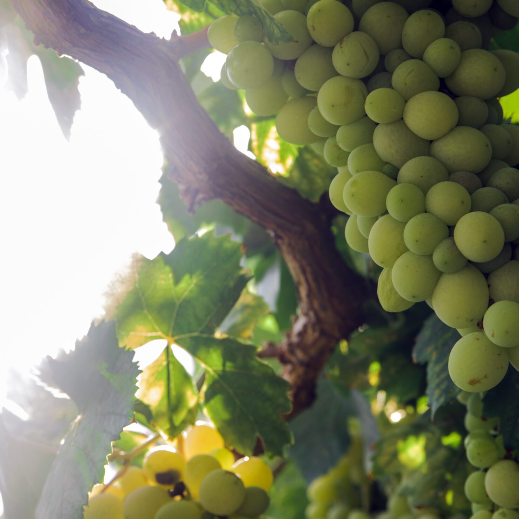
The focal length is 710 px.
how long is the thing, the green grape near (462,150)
0.020 meters.

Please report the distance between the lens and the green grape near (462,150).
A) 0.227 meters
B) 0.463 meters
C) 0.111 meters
A

